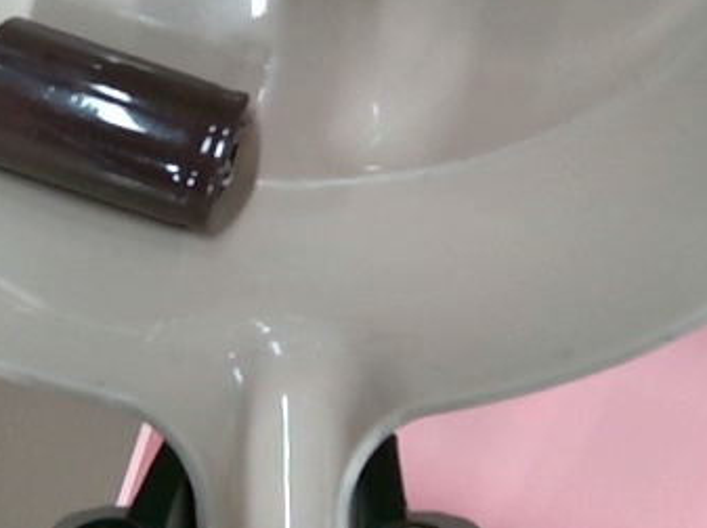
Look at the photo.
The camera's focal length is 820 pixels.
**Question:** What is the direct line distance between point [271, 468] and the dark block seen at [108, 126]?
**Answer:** 7.8 cm

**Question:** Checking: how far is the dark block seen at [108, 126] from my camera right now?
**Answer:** 16.7 cm

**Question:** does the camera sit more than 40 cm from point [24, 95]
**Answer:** nope

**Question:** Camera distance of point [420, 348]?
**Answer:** 15.3 cm

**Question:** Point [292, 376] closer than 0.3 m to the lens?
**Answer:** yep

